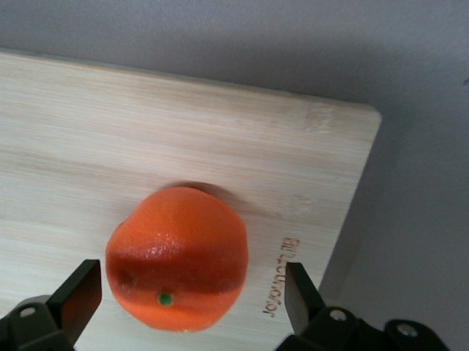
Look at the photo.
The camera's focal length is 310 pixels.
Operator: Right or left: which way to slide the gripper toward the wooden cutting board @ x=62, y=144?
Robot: Left
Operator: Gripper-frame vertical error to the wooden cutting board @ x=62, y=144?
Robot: Up: 2.7 in
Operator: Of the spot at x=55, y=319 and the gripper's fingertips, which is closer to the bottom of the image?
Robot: The spot at x=55, y=319
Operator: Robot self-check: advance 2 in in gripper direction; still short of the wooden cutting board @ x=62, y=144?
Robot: No
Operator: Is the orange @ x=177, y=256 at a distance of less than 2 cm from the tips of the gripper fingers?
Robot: No
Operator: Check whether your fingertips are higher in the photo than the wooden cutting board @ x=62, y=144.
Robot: No
